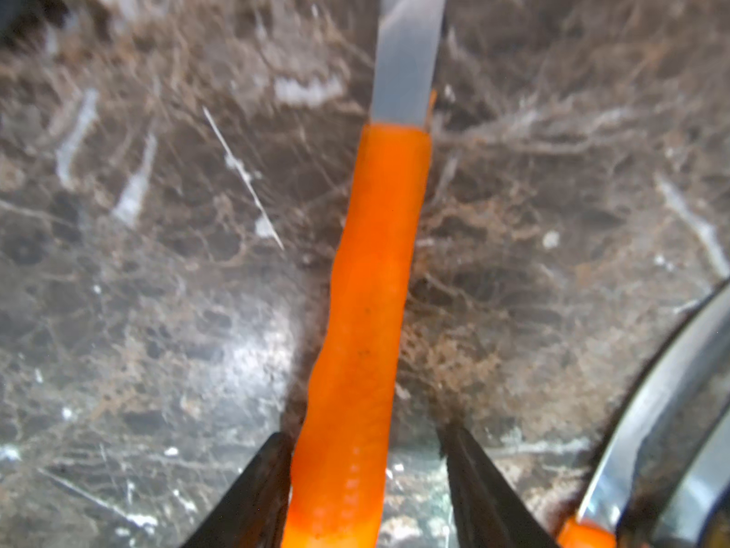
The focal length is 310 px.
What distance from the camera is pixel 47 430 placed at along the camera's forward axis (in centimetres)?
10.2

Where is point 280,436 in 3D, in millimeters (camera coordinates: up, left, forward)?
(-44, 24, 89)

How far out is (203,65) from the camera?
2.76 inches

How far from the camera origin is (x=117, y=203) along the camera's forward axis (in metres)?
0.08

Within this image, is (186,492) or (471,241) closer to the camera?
(471,241)

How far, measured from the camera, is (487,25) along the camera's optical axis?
0.07m

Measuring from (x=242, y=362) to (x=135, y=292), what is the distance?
34 millimetres

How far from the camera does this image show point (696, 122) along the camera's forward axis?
0.226 feet

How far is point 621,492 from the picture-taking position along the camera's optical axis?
0.10m

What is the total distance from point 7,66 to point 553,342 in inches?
5.91

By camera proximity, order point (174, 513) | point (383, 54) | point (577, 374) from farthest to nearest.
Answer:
1. point (174, 513)
2. point (577, 374)
3. point (383, 54)

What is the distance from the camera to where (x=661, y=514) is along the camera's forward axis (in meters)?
0.09

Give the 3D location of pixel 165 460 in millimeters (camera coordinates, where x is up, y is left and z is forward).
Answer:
(-58, 66, 103)

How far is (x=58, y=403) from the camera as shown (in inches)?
3.87

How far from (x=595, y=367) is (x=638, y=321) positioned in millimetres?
16

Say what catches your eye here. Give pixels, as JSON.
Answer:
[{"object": "orange sickle", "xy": [378, 266]}]

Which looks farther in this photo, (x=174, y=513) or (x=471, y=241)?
(x=174, y=513)

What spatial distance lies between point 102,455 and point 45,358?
35 mm
